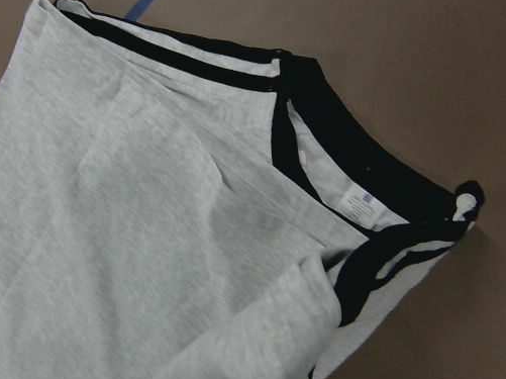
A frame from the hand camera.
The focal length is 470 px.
1. Exceeds 1.3 cm in width: the small white label seen at x=360, y=206? Write 1 for yes and 0 for no.
1
2. Estimate how far from the lens the small white label seen at x=360, y=206 is.
Estimated at 30.8 cm.
